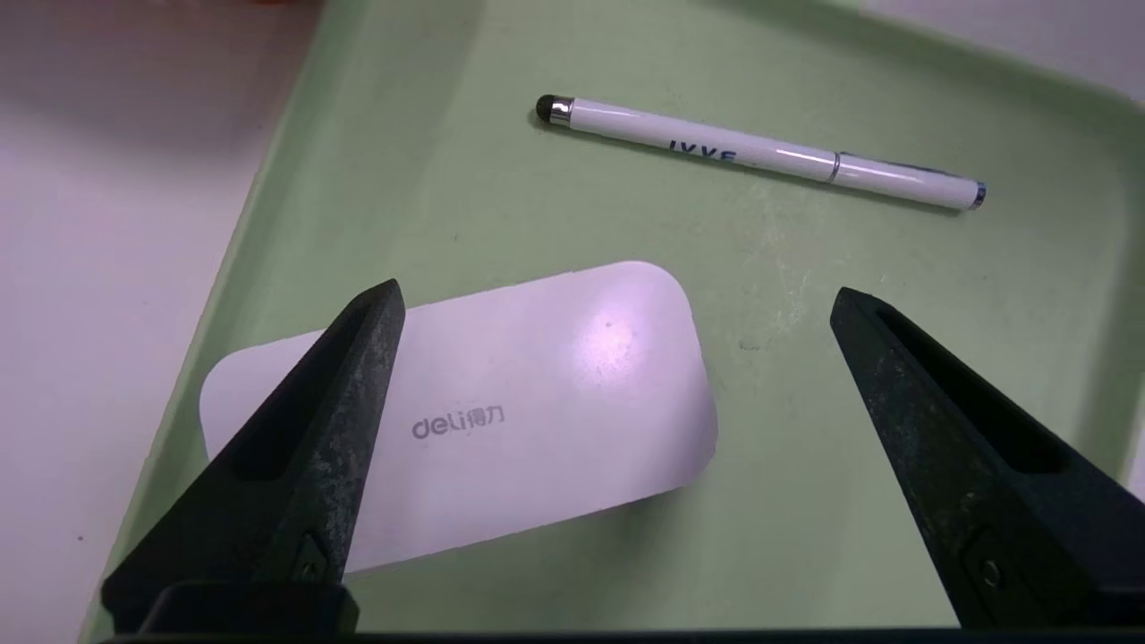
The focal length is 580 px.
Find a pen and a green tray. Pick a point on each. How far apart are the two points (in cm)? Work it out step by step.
Pen: pixel (920, 184), depth: about 17.4 cm
Green tray: pixel (419, 189), depth: about 17.6 cm
Gap in the image plane: about 15.2 cm
Depth gap = 17.6 - 17.4 = 0.2 cm
Distance = sqrt(gap in the image plane^2 + depth gap^2) = sqrt(15.2^2 + 0.2^2) = 15.2 cm
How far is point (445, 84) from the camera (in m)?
0.178
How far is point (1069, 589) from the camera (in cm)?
6.3
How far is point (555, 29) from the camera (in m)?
0.181
